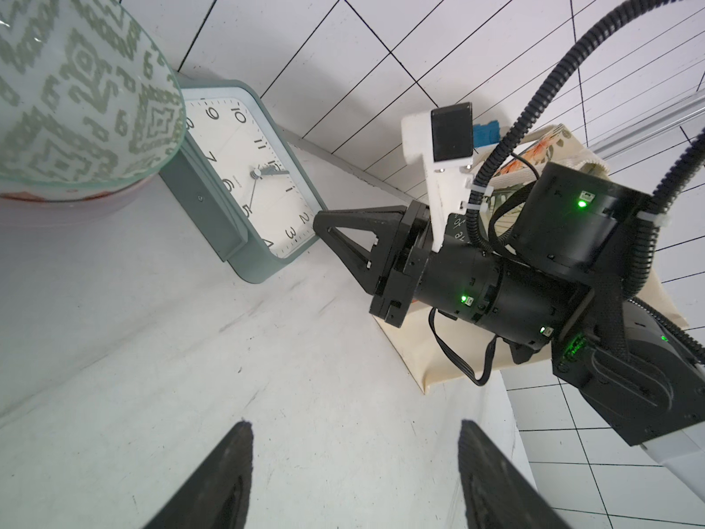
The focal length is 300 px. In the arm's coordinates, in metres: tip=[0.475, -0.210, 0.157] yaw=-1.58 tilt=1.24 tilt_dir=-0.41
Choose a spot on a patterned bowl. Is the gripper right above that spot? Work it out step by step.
Patterned bowl: at (48, 107)
Where the gripper would land: (172, 453)
Offset right in the image ≈ -0.119 m
Offset up in the image ≈ 0.135 m
Image right, in the arm's axes = (cos(yaw), sin(yaw)) = (cos(-1.58), sin(-1.58)) = (-0.009, -1.000)
Image up, in the arm's axes = (-sin(yaw), cos(yaw)) = (1.000, -0.009)
Move = offset right × image right + offset up × image up = -0.119 × (-0.009, -1.000) + 0.135 × (1.000, -0.009) = (0.136, 0.118) m
New position = tip + move = (0.475, -0.210) + (0.136, 0.118) = (0.611, -0.092) m
Length of the move = √(0.136² + 0.118²) = 0.180 m
Lined up (within 0.02 m)? 0.180 ≥ 0.02, so no
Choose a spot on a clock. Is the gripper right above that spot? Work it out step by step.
Clock: at (235, 179)
Where the gripper would land: (172, 453)
Offset right in the image ≈ -0.022 m (measured in the arm's xy plane; from this camera angle, the point appears right of the landing spot)
Offset up in the image ≈ 0.170 m
Image right, in the arm's axes = (cos(yaw), sin(yaw)) = (cos(-1.58), sin(-1.58)) = (-0.009, -1.000)
Image up, in the arm's axes = (-sin(yaw), cos(yaw)) = (1.000, -0.009)
Move = offset right × image right + offset up × image up = -0.022 × (-0.009, -1.000) + 0.170 × (1.000, -0.009) = (0.170, 0.020) m
New position = tip + move = (0.475, -0.210) + (0.170, 0.020) = (0.645, -0.190) m
Length of the move = √(0.170² + 0.020²) = 0.171 m
Lined up (within 0.02 m)? 0.171 ≥ 0.02, so no
